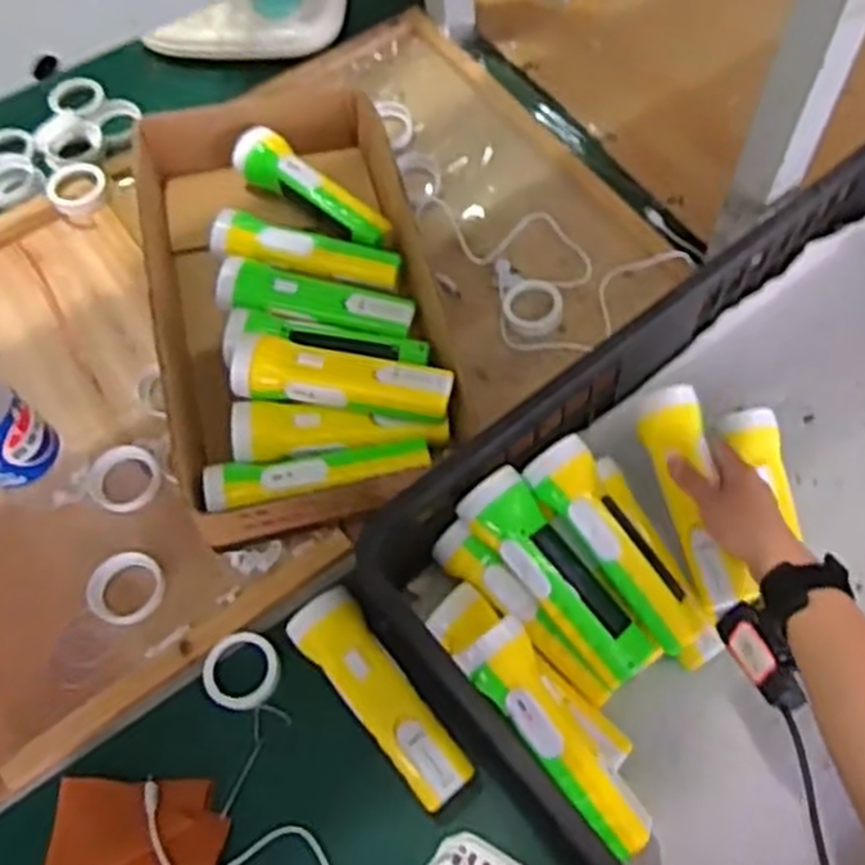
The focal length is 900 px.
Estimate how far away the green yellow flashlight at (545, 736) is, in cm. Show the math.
Opposite edges: (480, 635), (646, 848)
Real size ≈ 17.9 cm
Size in pixels = √((646 − 480)² + (848 − 635)²) = 270 px
Depth = focal length × real size ÷ size in pixels = 900 × 17.9 ÷ 270 = 59.7 cm
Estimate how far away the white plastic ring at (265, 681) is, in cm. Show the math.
Opposite edges: (241, 631), (241, 712)
Real size ≈ 6.0 cm
Size in pixels = 712 − 631 = 81 px
Depth = focal length × real size ÷ size in pixels = 900 × 6.0 ÷ 81 = 66.7 cm
